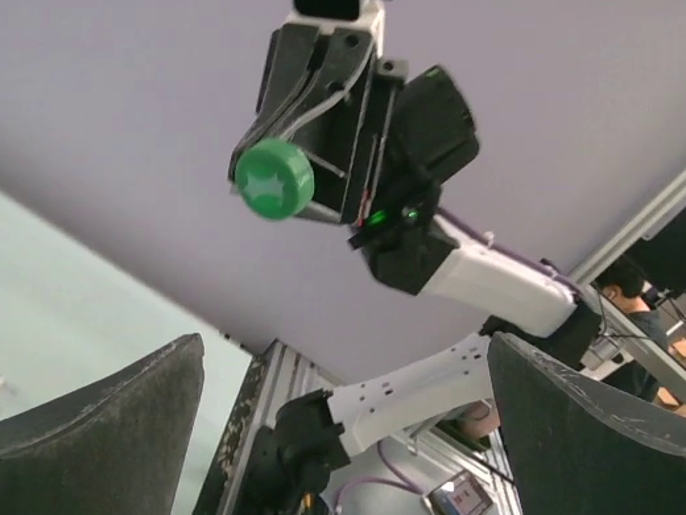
checking depth order, the surface at <246, 20> or the surface at <13, 377> nearer the camera? Use a full sentence.
Between the surface at <246, 20> and the surface at <13, 377>, the one more in the foreground is the surface at <13, 377>.
For the log: distance between the surface at <350, 155> and the surface at <466, 193> (cm)? Use a full sentence.
The vector from the surface at <350, 155> to the surface at <466, 193> has a length of 52.9 centimeters.
Work out how far the surface at <598, 17> is from the camera's viewpoint. Answer in cm. Use a full sentence.
The scene depth at the surface at <598, 17> is 67.9 centimeters.
Determine whether the surface at <466, 193> is positioned at a distance of less than 100 centimeters from the camera. Return a boolean.
true
Please compute the straight-line distance between the surface at <366, 159> and the surface at <13, 377>. Answer in cm. Use a full sentence.
Between the surface at <366, 159> and the surface at <13, 377>, the distance is 46.2 centimeters.
how about the surface at <350, 155>, is it farther than 58 centimeters from the camera
Return a boolean.
false
i need the depth for the surface at <310, 13>
Answer in cm. Use a full sentence.
The range from the camera to the surface at <310, 13> is 30.8 centimeters.
